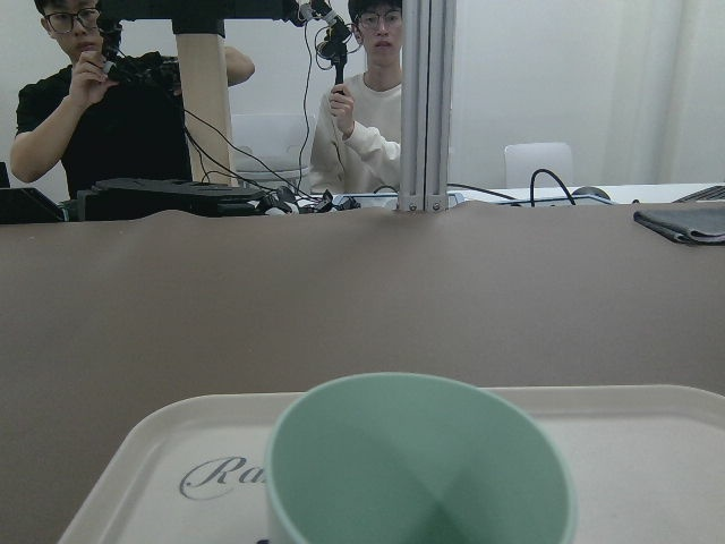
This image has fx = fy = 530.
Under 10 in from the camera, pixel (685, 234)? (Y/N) N
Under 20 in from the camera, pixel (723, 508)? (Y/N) Y
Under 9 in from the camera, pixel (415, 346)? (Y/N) N
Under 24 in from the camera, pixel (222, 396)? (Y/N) Y
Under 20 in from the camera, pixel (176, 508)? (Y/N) Y
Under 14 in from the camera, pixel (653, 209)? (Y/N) N
